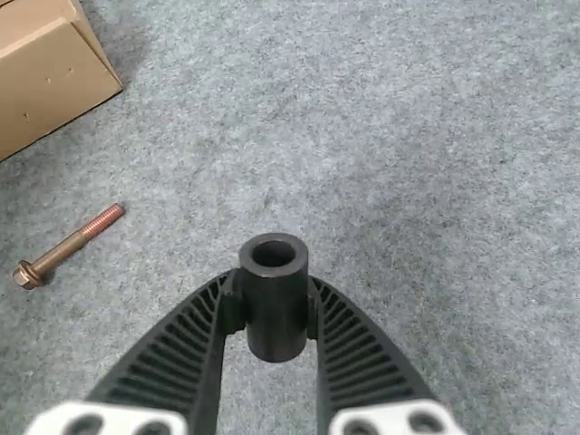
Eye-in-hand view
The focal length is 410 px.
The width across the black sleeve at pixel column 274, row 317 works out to 19 millimeters.
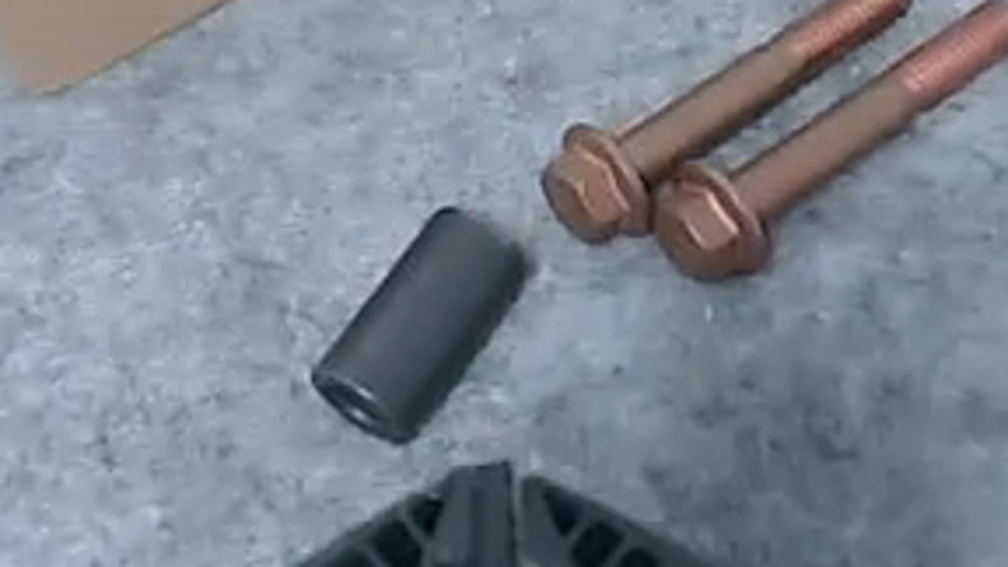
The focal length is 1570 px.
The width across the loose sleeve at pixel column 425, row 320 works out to 17 millimeters.
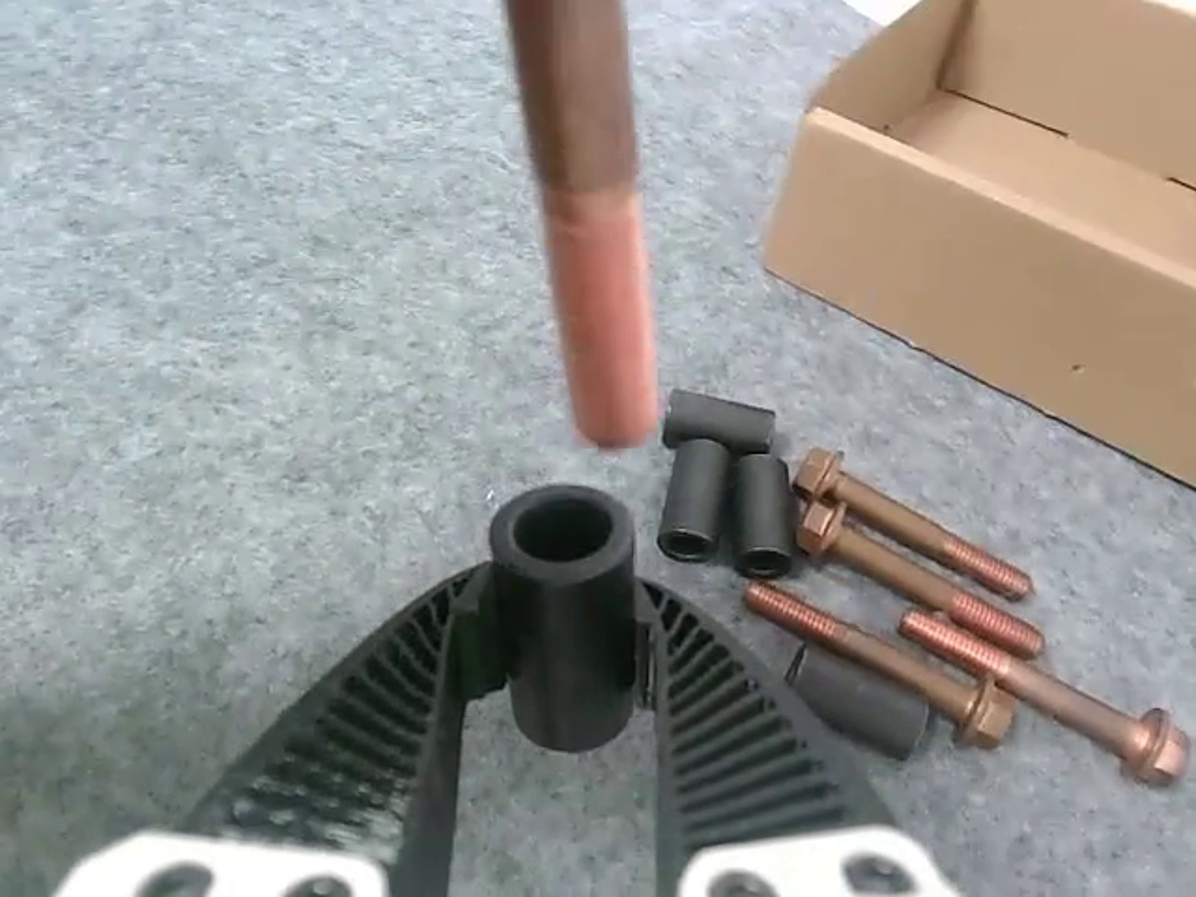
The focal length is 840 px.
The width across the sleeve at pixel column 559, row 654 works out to 18 millimeters.
